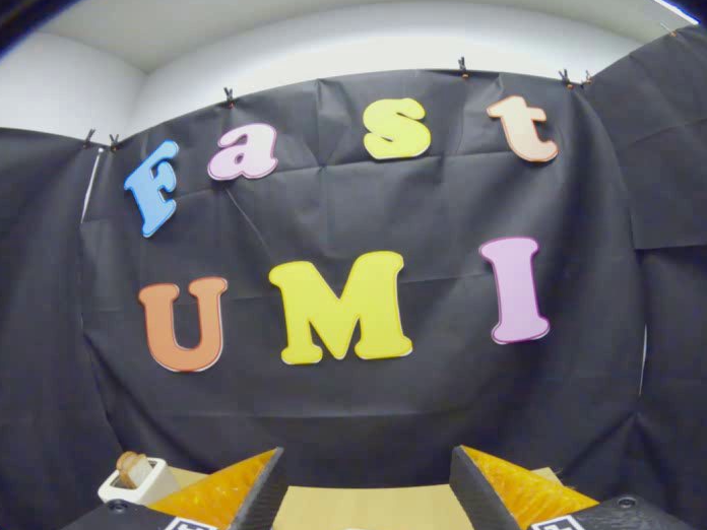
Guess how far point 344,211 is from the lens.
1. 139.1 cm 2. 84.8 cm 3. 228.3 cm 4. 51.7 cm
2. 84.8 cm
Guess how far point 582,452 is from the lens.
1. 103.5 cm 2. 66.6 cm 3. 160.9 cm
2. 66.6 cm
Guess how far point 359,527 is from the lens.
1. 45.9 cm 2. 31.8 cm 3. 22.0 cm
1. 45.9 cm
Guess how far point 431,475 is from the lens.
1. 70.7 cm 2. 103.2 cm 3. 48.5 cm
1. 70.7 cm
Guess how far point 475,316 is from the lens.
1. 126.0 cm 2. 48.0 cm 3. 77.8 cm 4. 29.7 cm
3. 77.8 cm
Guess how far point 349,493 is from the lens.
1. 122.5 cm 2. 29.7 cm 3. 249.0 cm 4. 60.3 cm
4. 60.3 cm
